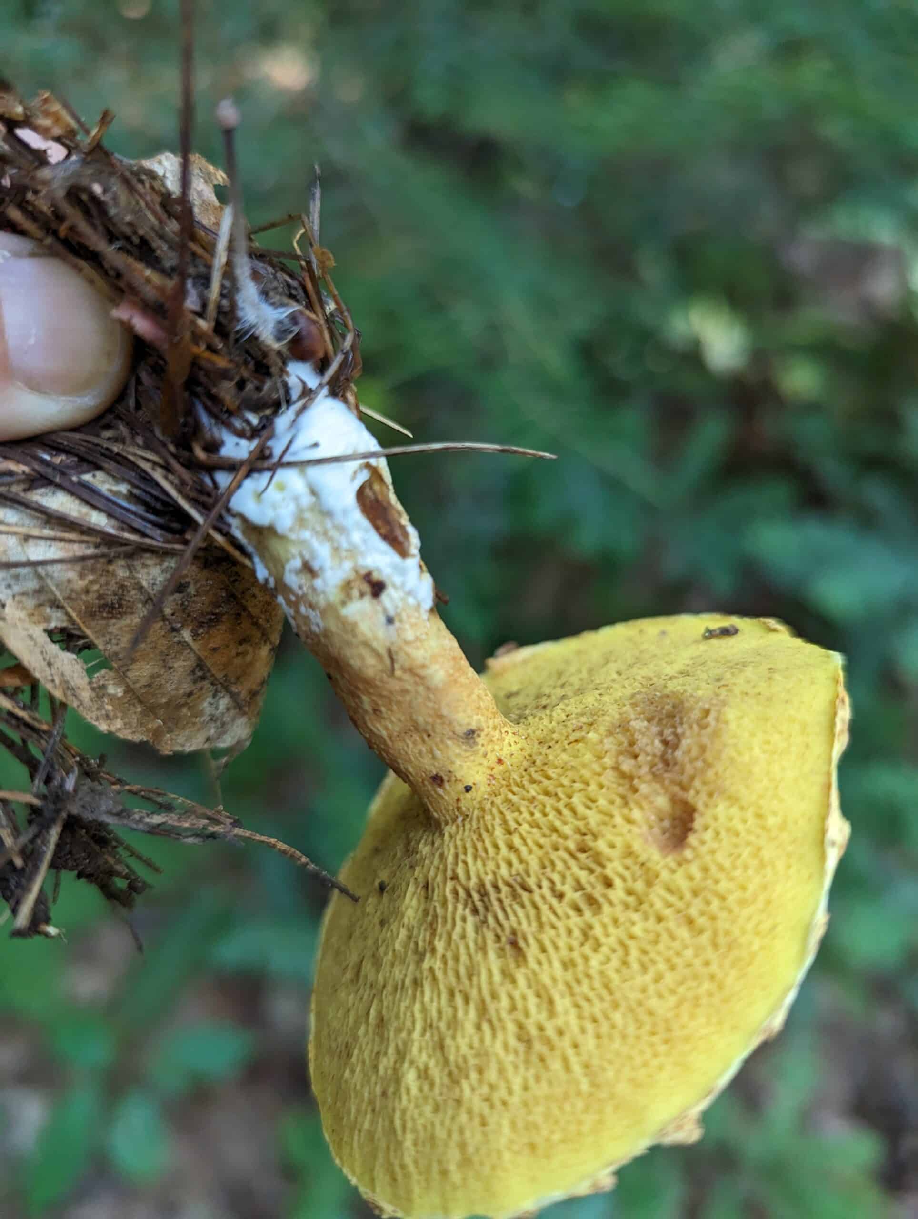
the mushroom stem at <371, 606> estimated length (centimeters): 4.3
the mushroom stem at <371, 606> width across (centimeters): 1.4
